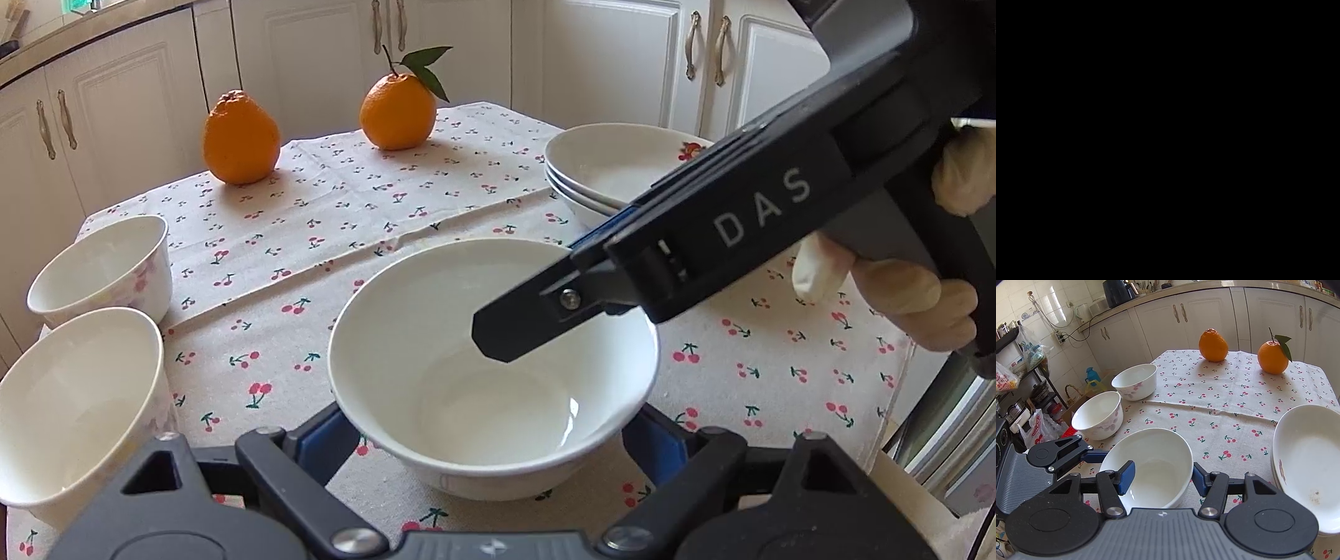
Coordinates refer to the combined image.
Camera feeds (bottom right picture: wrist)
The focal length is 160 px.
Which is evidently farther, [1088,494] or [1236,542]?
[1088,494]

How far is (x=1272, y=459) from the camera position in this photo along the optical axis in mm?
141

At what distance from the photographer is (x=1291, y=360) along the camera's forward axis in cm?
24.8

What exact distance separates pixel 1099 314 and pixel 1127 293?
392mm

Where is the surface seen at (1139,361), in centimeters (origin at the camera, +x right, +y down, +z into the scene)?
(-22.5, -63.7, 144.0)

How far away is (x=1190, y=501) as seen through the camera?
0.171 metres

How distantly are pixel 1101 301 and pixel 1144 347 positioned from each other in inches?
28.64

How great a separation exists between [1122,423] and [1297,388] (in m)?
0.394

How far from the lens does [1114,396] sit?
311mm

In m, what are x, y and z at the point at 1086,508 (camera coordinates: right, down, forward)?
(-0.031, 0.033, 0.054)

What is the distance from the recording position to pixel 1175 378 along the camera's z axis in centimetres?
38.9

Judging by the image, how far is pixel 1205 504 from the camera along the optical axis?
6.4cm

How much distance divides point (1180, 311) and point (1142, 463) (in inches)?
43.38

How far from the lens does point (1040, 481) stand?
0.410 feet

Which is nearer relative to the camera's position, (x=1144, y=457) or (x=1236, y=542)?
(x=1236, y=542)

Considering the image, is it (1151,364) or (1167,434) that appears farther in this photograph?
(1151,364)

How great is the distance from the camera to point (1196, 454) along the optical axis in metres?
0.223
